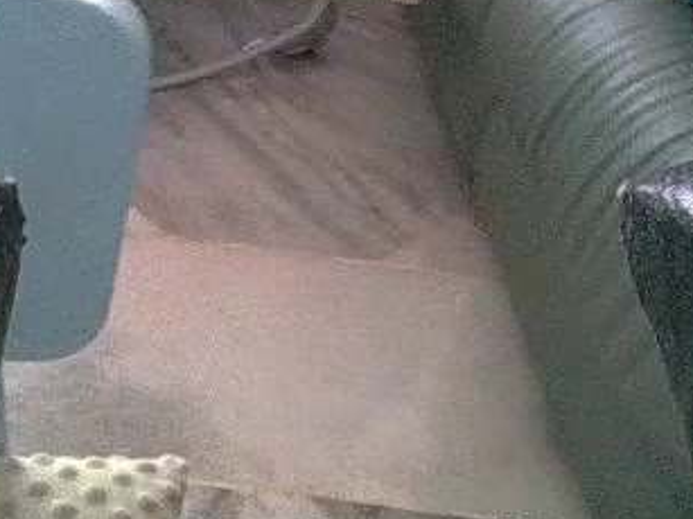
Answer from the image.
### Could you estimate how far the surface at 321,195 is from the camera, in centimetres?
118.2 cm, roughly.

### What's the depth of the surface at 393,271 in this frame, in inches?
The camera is 44.1 in from the surface at 393,271.

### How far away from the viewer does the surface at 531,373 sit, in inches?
41.4 in from the camera.

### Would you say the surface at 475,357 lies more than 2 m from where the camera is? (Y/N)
N

